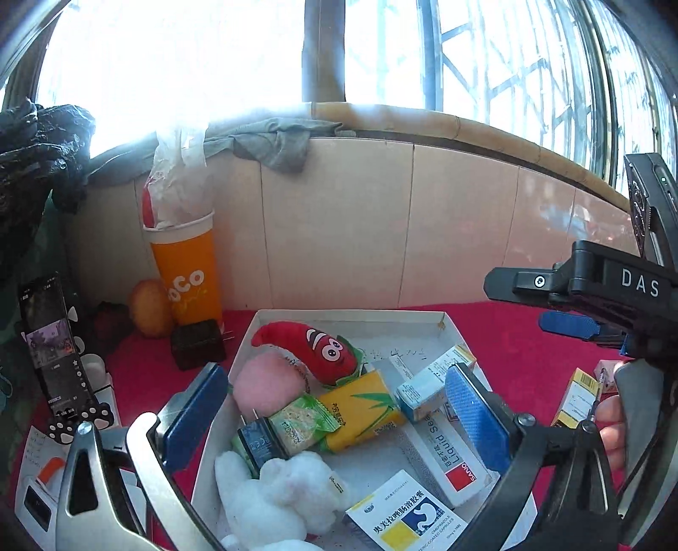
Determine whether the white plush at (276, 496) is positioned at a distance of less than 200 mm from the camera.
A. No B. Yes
B

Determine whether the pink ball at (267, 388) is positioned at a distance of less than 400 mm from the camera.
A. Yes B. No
A

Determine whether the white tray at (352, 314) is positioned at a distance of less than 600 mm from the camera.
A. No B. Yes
B

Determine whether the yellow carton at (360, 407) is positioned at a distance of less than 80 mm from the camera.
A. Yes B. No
B

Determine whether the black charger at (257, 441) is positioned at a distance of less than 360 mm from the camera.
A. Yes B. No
A

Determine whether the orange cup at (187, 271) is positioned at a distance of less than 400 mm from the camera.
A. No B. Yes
B

